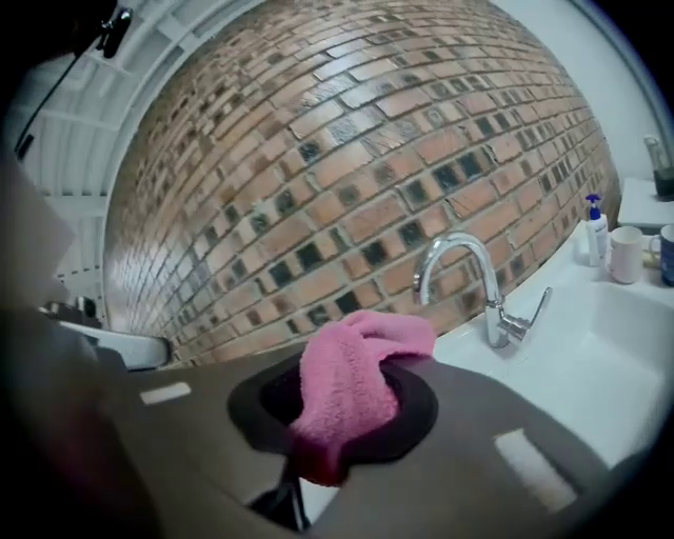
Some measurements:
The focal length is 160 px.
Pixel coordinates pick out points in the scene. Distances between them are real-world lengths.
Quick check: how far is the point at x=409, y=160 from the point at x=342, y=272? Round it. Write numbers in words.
ten inches

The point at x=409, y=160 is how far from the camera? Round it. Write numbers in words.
ten inches

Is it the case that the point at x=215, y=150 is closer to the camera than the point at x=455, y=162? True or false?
false

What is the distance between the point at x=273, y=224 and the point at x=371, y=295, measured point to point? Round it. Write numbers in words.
ten inches

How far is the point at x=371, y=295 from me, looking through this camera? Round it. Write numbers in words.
twelve inches

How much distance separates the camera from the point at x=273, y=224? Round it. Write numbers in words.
twelve inches

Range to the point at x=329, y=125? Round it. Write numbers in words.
ten inches

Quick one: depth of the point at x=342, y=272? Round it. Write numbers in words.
twelve inches

